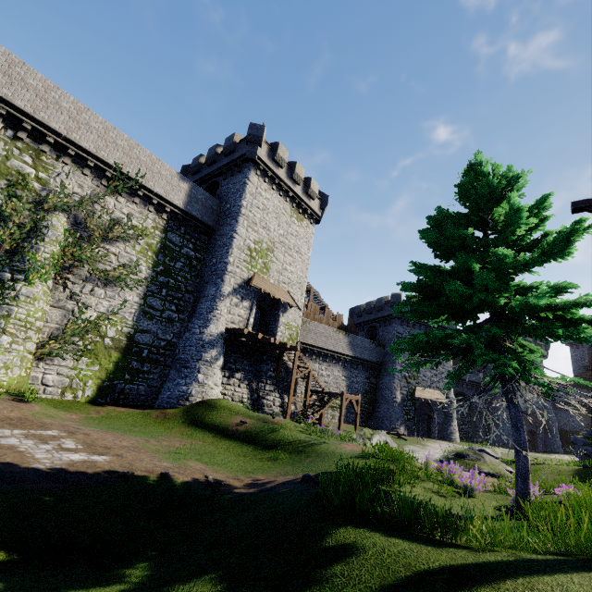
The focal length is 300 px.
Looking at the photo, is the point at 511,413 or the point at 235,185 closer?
the point at 511,413

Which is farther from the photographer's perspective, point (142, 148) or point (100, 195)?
point (142, 148)

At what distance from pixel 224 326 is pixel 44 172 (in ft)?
43.4

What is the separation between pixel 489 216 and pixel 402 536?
27.5 feet

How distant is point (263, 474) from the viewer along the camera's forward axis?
9.30 m

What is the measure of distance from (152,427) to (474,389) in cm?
4625

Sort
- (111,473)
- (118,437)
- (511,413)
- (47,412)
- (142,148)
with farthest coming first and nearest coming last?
(142,148) > (47,412) > (118,437) > (511,413) > (111,473)

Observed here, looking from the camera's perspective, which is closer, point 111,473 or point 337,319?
point 111,473

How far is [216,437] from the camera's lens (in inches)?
562

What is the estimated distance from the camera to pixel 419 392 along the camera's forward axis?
3638cm

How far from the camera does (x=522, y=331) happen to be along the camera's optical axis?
7281mm

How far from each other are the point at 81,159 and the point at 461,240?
2067 cm

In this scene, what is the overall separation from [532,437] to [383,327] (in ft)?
92.5

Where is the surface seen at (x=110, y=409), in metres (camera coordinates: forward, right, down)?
(16.41, -10.28, 6.28)

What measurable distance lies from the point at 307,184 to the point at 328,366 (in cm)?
1959

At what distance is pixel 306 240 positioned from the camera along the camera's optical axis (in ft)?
98.3

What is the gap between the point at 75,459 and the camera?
767 centimetres

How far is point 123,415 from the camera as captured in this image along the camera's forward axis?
16.0m

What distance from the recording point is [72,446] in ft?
28.9

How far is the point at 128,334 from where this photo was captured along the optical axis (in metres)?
18.8

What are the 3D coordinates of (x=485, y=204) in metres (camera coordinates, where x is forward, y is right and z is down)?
(8.84, 5.65, -2.72)

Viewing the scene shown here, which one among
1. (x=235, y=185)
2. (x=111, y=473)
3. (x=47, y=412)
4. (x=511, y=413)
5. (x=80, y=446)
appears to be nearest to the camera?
(x=111, y=473)

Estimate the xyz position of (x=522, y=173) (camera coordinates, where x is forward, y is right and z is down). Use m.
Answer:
(9.08, 6.94, -3.76)
